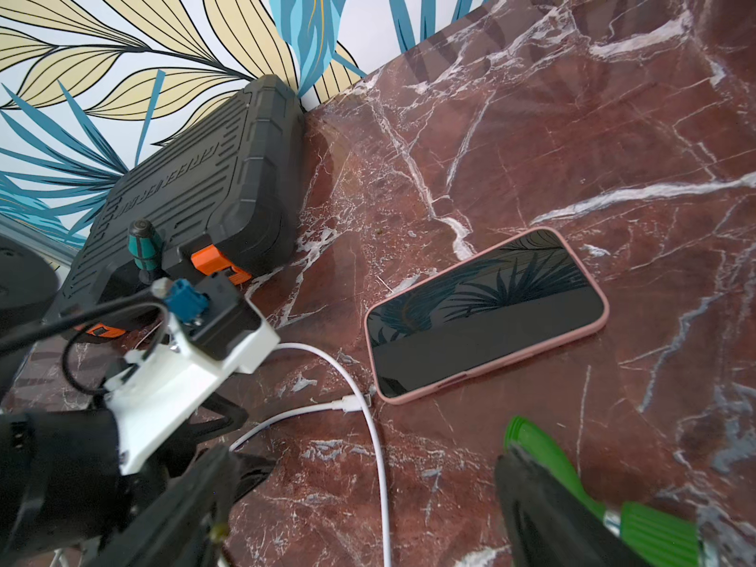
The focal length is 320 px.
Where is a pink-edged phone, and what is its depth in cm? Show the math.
Position in the image: (518, 300)
Opposite edges: (369, 352), (587, 271)
Span in pixels = √((587 - 369)² + (352 - 271)²) = 233 px
True span ≈ 15.0 cm
Distance from the camera = focal length · true span / span in pixels = 320 · 15.0 / 233 = 20.6 cm
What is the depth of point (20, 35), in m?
0.422
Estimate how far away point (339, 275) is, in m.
0.307
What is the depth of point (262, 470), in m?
0.225
